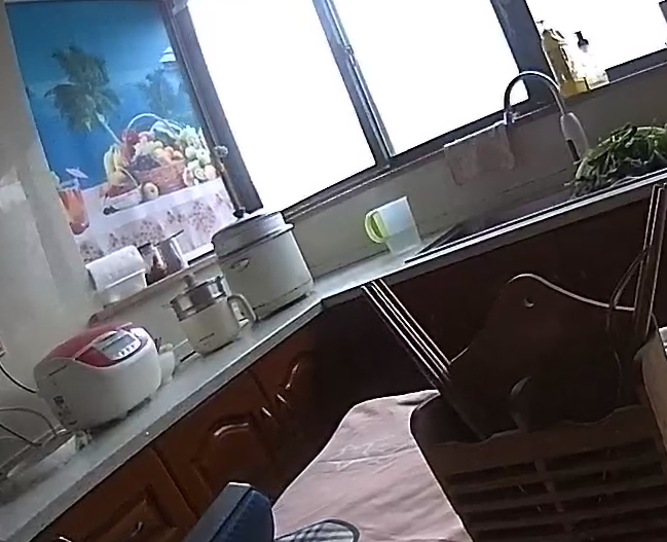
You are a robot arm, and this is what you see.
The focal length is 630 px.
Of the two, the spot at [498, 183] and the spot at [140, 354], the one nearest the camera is the spot at [140, 354].
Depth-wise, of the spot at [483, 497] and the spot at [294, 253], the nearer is the spot at [483, 497].
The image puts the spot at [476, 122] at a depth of 2.2 m.
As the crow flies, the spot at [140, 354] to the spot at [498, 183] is 1.2 m.
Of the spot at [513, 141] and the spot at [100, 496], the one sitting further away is the spot at [513, 141].
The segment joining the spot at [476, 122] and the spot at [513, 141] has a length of 0.3 m.
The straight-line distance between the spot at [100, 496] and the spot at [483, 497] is 1.0 m.
